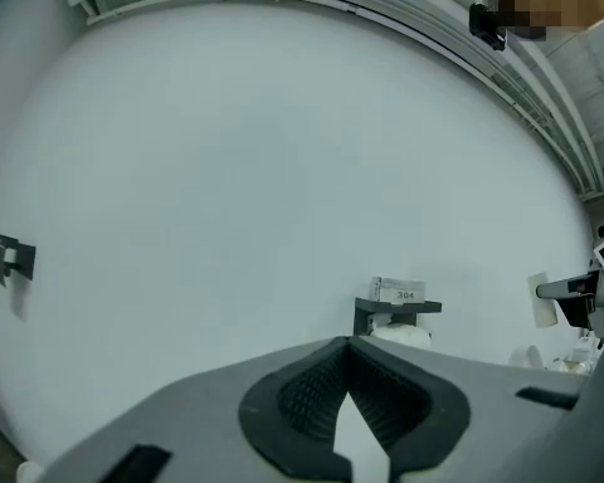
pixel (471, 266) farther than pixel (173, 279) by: 0.066m.
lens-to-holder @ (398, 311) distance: 0.309m.
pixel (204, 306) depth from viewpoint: 0.369m.
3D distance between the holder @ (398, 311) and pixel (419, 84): 0.941m.
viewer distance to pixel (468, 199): 0.488m.
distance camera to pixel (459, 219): 0.467m.
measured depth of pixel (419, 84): 0.590m.
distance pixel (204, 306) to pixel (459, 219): 0.731m.
